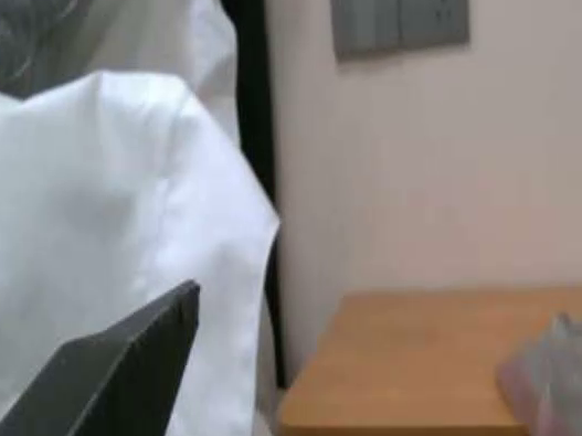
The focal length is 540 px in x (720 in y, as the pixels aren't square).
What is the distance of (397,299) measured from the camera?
66.8cm

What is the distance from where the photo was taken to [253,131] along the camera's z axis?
0.686 m

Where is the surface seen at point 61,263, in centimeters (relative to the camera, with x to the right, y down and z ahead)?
(-6.4, 1.0, 16.3)

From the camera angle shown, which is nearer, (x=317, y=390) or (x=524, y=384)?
(x=524, y=384)

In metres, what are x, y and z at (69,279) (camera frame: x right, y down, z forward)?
(-0.062, 0.014, 0.163)

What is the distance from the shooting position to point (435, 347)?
507 millimetres

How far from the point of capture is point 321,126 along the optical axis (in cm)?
71.1

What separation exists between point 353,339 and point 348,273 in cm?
16.8

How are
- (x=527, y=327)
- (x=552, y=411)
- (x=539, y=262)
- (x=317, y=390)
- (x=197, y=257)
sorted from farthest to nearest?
(x=539, y=262) > (x=527, y=327) > (x=317, y=390) > (x=552, y=411) > (x=197, y=257)

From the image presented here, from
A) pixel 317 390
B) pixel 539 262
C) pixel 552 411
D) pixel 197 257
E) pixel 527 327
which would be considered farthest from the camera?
pixel 539 262

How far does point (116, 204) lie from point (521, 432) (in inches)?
11.69

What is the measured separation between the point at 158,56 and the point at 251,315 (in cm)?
44.6

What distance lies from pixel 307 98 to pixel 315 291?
0.191 m

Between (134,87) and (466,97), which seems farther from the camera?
(466,97)

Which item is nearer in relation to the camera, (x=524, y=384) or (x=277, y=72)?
(x=524, y=384)

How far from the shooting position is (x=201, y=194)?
0.165 meters

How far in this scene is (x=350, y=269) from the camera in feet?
2.359

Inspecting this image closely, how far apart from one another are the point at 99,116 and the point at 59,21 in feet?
1.007

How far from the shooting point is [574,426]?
33.4cm

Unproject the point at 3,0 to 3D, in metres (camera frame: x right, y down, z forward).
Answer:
(-0.192, -0.109, 0.412)

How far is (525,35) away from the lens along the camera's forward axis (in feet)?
2.088

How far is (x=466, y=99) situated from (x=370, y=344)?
279 millimetres

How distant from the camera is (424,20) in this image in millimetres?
664
